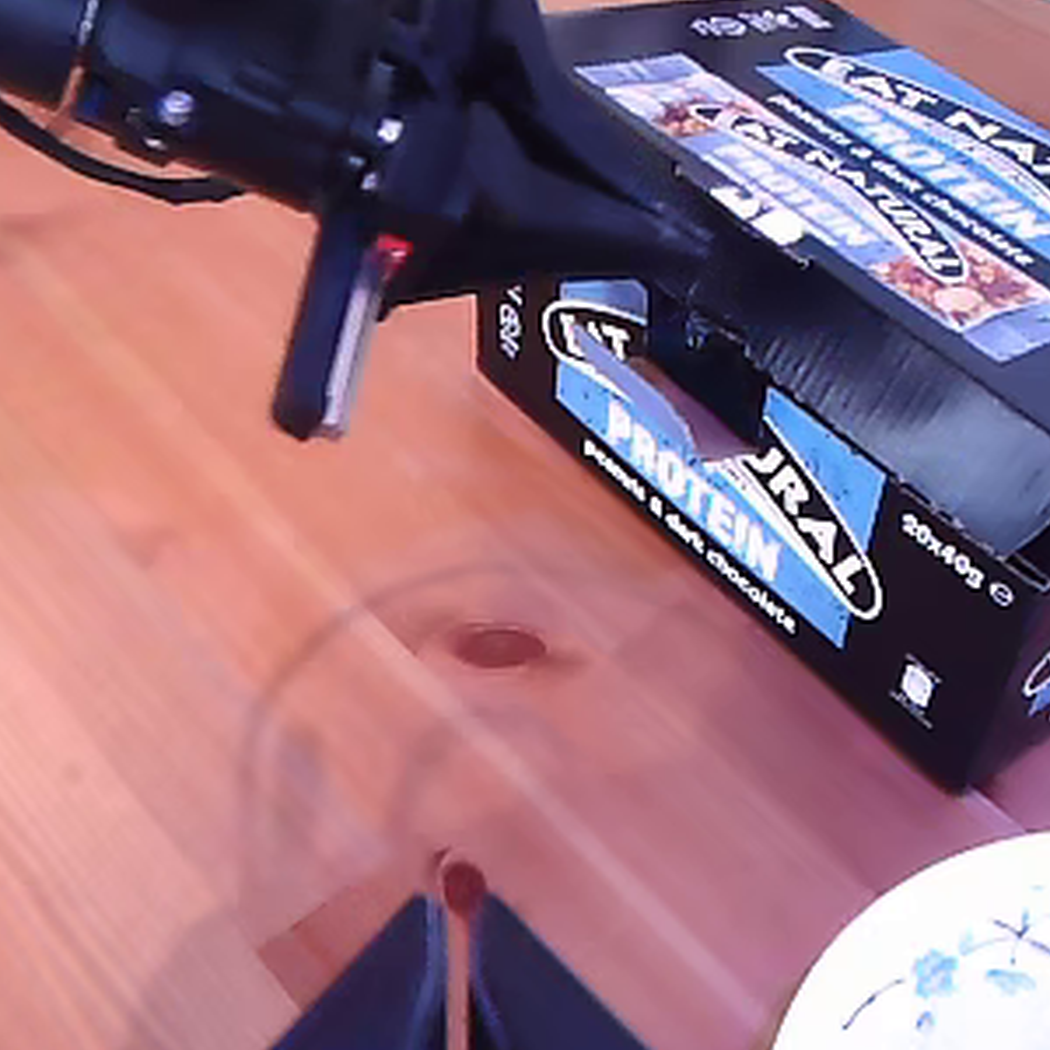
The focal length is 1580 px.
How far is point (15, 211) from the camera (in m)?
0.64
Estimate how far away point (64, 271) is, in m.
0.61
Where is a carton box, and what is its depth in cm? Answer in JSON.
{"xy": [1030, 421], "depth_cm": 37.5}
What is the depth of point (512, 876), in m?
0.43
